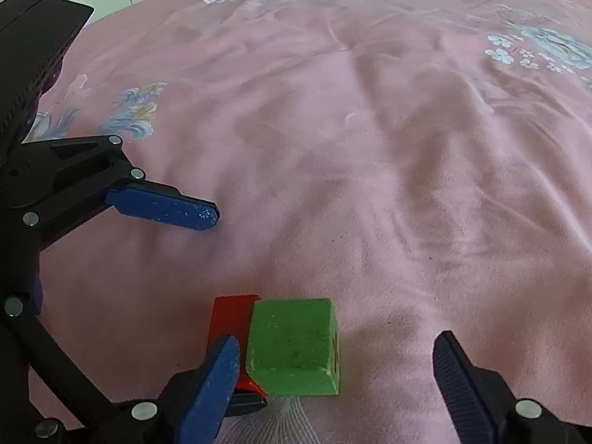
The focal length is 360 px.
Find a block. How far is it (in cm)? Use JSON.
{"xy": [295, 336], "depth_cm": 12.3}
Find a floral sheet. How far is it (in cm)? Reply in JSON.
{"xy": [431, 143], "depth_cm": 22.4}
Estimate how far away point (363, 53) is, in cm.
33.5
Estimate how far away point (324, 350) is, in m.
0.118
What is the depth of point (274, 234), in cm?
18.2
